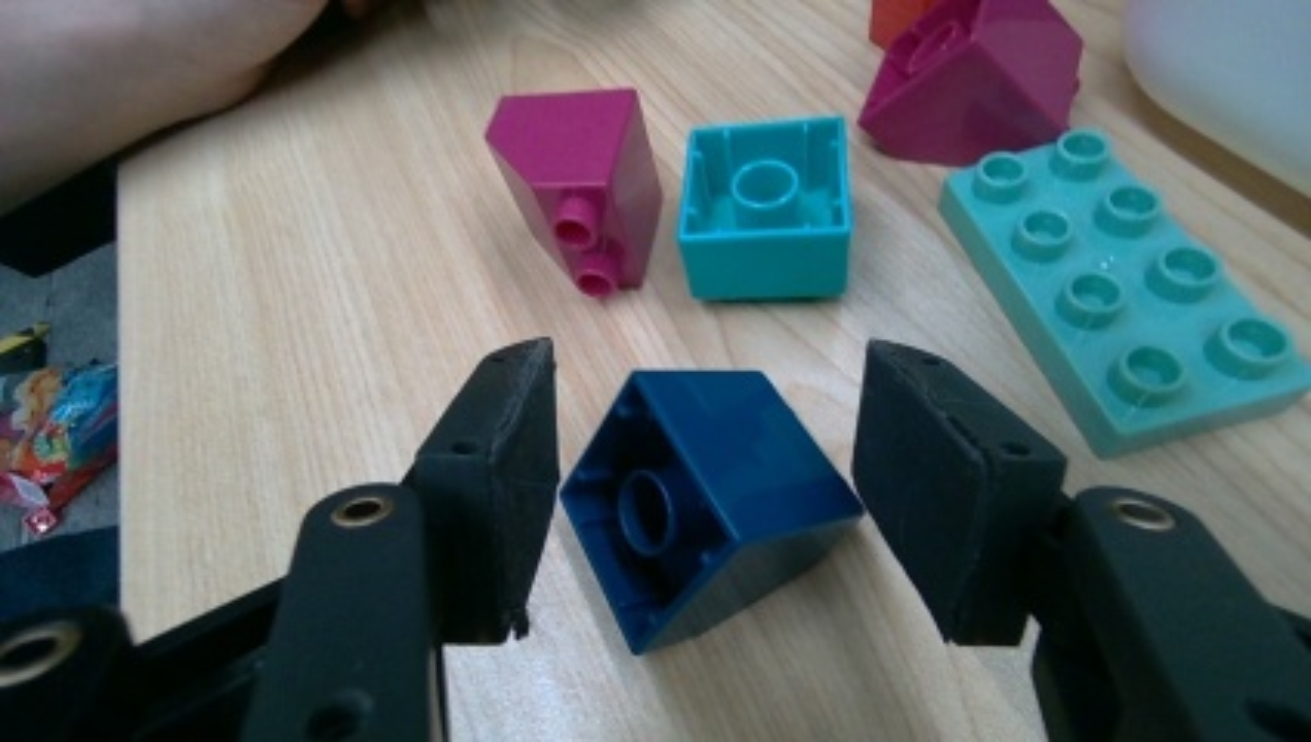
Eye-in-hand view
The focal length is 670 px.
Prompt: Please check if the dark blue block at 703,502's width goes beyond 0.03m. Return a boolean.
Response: true

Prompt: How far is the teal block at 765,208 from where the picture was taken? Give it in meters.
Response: 0.128m

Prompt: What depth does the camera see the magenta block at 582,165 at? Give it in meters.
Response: 0.131m

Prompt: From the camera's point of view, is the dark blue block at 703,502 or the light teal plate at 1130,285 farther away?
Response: the light teal plate

